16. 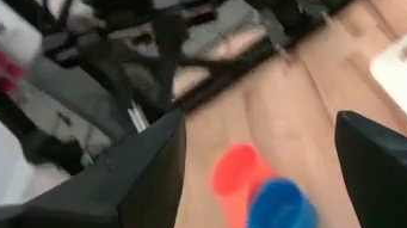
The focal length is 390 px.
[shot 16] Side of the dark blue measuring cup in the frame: right.
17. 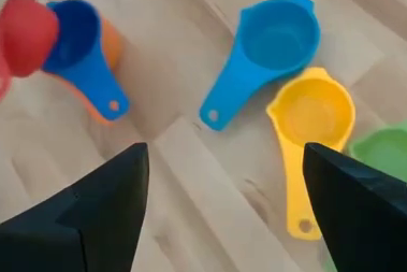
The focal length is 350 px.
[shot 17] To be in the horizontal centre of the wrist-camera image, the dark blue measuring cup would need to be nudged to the right.
